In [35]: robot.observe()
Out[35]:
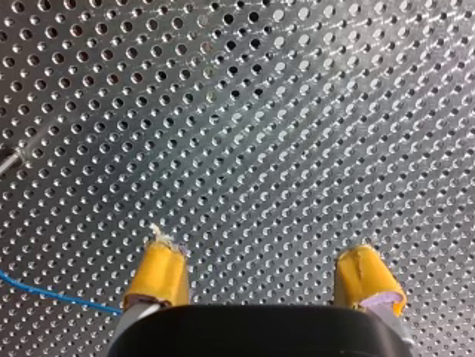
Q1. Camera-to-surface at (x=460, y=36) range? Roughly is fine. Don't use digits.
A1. Fourteen inches

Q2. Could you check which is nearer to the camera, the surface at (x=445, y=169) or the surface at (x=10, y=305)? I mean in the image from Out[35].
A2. The surface at (x=445, y=169)

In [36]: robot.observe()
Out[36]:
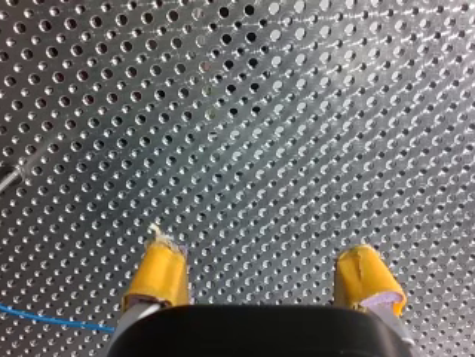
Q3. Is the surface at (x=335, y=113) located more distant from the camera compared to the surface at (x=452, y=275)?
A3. No

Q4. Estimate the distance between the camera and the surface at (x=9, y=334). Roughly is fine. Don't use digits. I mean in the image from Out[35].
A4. Twenty inches

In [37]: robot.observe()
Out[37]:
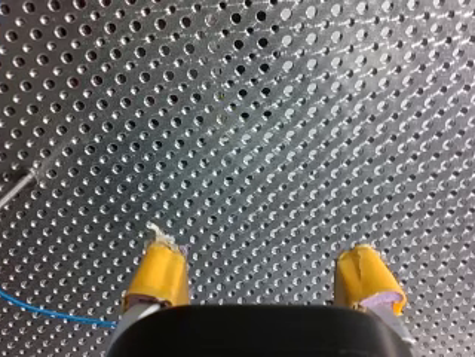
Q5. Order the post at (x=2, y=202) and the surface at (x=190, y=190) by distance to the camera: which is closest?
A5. The post at (x=2, y=202)

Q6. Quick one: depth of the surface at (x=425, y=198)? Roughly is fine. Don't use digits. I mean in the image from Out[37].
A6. Seventeen inches

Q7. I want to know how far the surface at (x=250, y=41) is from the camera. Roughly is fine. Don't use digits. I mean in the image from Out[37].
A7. Fourteen inches

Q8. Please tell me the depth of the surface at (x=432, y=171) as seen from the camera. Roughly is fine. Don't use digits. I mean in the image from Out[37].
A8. Sixteen inches

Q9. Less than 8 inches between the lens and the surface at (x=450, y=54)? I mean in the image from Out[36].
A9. No

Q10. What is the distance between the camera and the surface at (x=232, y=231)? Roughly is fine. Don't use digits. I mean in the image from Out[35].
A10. Eighteen inches

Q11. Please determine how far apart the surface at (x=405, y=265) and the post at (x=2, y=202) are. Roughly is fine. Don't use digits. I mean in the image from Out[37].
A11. Fifteen inches

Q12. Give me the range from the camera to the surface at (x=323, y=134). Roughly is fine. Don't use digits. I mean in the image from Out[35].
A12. Sixteen inches

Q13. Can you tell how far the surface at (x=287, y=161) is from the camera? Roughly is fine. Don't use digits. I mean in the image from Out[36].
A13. Sixteen inches

